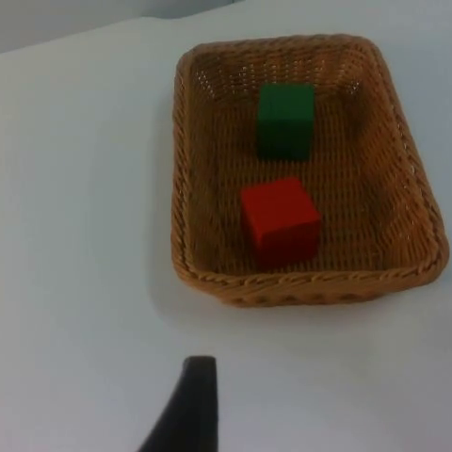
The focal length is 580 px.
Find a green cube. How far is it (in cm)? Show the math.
Position in the image: (284, 117)
Edge pixels: (285, 84), (285, 158)
Span in pixels = 158 - 84 = 74 px
Real span ~ 6.8 cm
Distance from the camera = focal length * real span / span in pixels = 580 * 6.8 / 74 = 53.3 cm
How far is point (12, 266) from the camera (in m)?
0.506
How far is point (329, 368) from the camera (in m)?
0.426
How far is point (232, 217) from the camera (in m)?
0.510
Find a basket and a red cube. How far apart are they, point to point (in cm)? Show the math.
Basket: at (383, 244), depth ~ 47.5 cm
Red cube: at (281, 217), depth ~ 44.1 cm
Difference in the image plane ~ 9.2 cm
Depth difference = 47.5 - 44.1 = 3.4 cm
Straight-line distance = sqrt(difference in the image plane**2 + depth difference**2) = sqrt(9.2**2 + 3.4**2) = 9.8 cm
